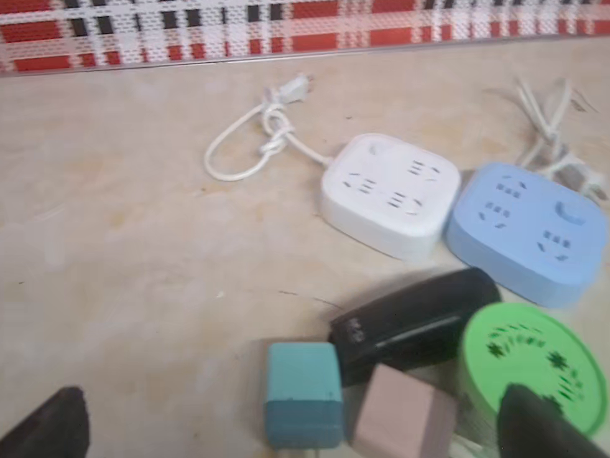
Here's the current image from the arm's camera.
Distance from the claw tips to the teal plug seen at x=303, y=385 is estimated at 5.6 inches.
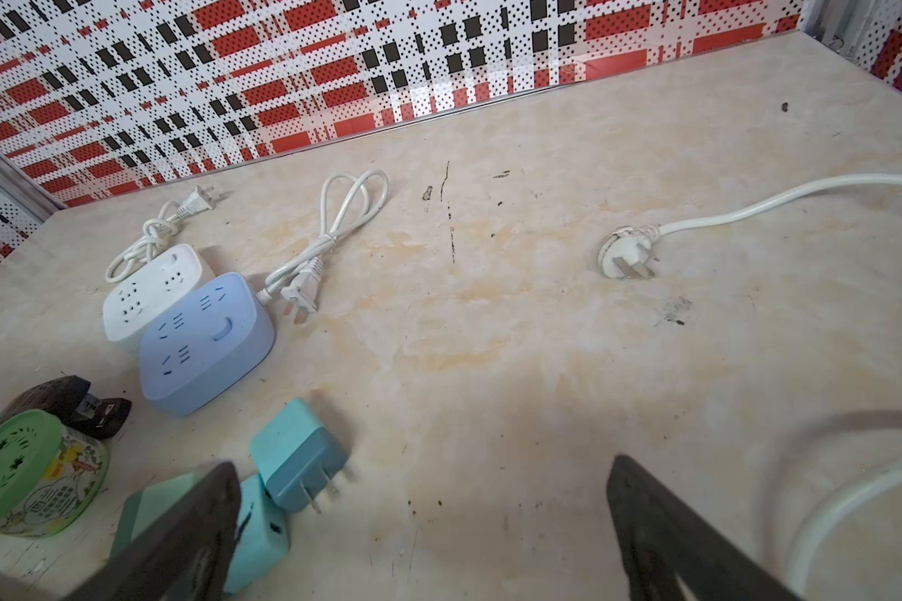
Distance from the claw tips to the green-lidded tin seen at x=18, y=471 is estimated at 11.4 inches.
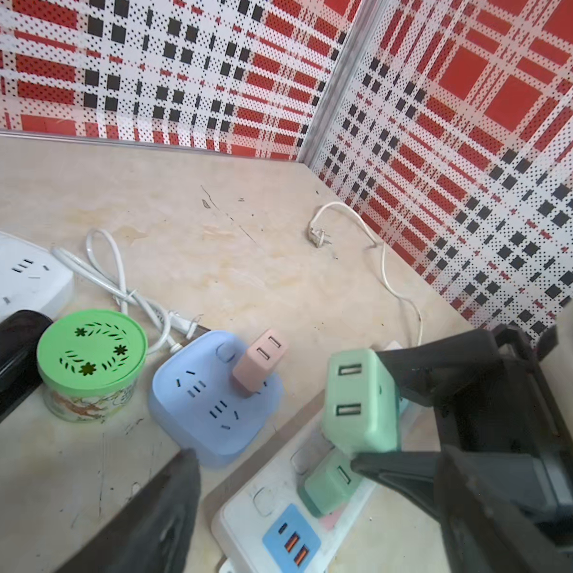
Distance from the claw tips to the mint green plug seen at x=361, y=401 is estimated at 2.1 inches.
